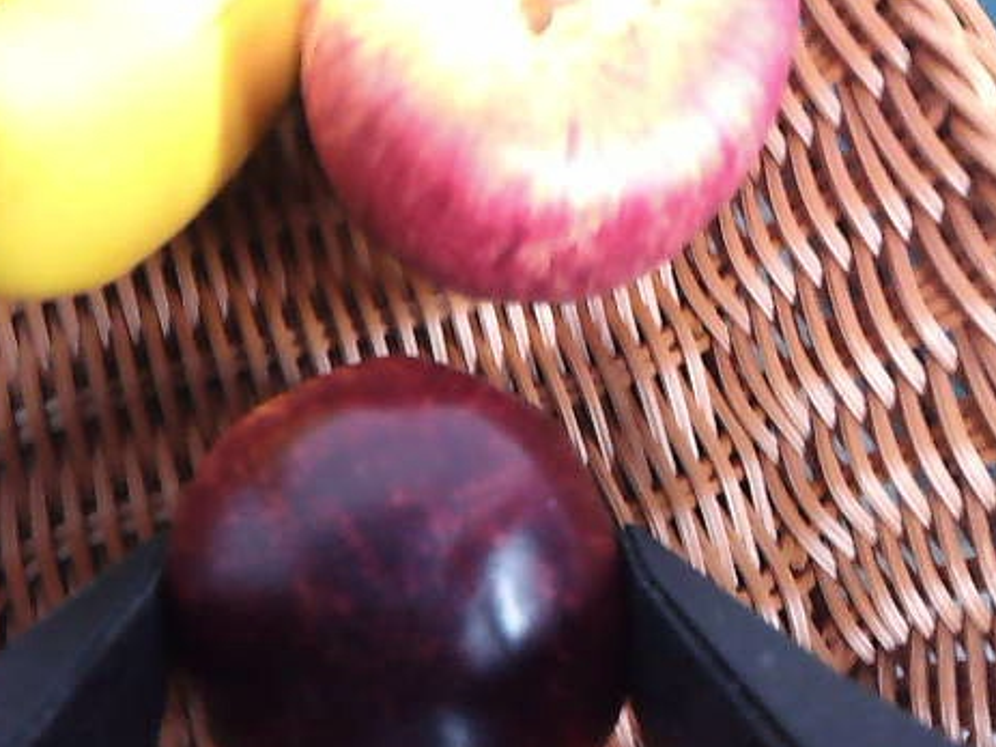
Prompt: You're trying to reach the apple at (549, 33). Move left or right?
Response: right

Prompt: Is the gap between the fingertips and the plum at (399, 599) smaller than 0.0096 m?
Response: no

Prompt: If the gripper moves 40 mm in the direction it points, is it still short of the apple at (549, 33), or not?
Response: no

